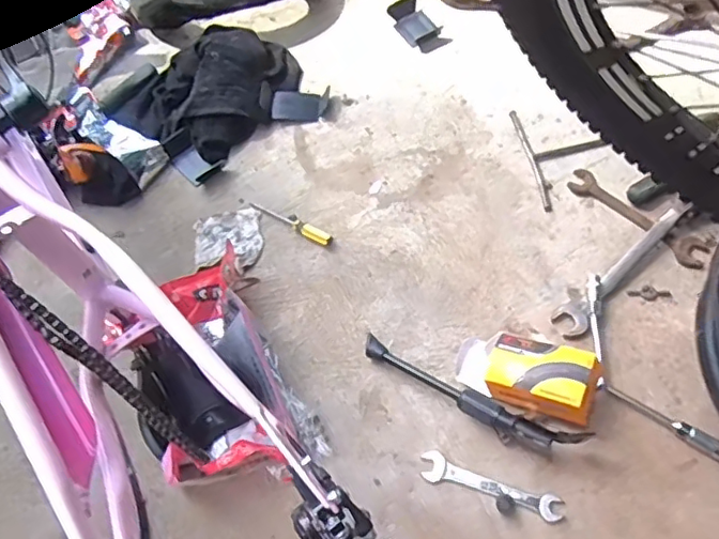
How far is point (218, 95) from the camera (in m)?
0.983
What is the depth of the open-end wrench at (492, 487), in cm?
66.5
